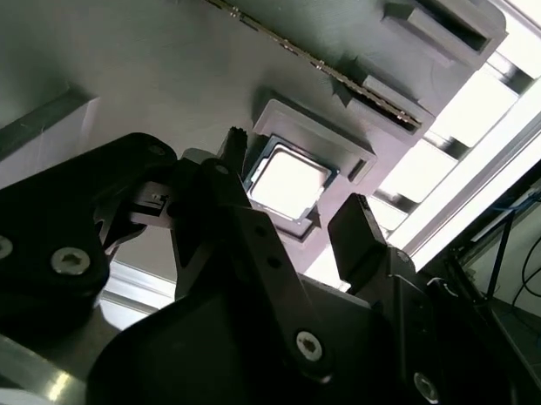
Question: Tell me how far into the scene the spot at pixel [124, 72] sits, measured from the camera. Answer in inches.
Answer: ~5.9 in

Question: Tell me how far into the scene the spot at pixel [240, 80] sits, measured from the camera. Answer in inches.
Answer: ~6.0 in

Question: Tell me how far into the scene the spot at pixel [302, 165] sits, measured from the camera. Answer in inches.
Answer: ~6.3 in

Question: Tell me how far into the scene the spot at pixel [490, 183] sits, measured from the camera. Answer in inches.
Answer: ~7.5 in

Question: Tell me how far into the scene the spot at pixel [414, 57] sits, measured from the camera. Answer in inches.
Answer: ~5.7 in

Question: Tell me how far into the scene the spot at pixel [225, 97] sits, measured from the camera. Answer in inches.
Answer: ~6.1 in

